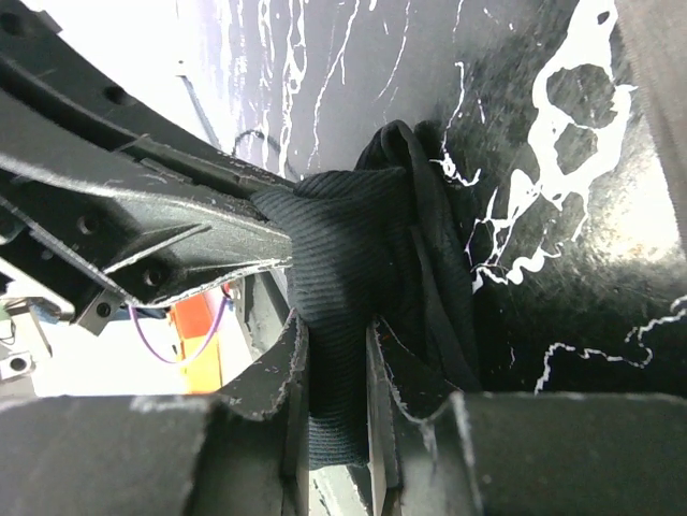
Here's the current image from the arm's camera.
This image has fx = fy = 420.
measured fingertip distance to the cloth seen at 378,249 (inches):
1.4
